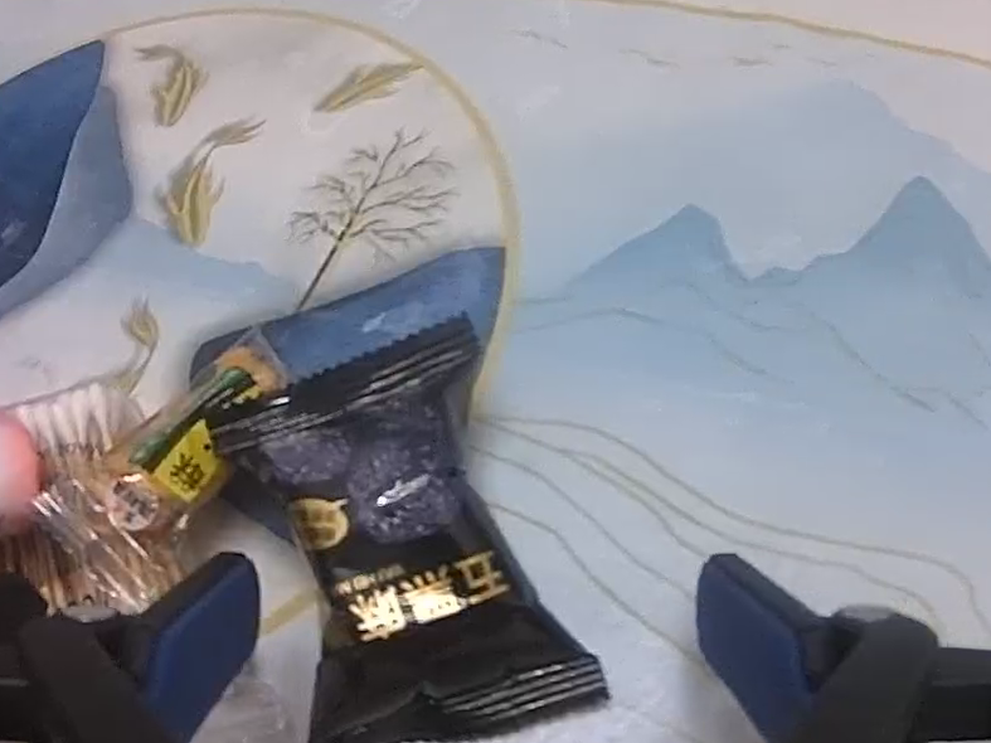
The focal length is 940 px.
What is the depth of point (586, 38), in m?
0.286
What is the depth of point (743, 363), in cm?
21.2
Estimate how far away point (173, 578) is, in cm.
17.6
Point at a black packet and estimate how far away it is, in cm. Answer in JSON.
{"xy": [437, 635], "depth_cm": 15.9}
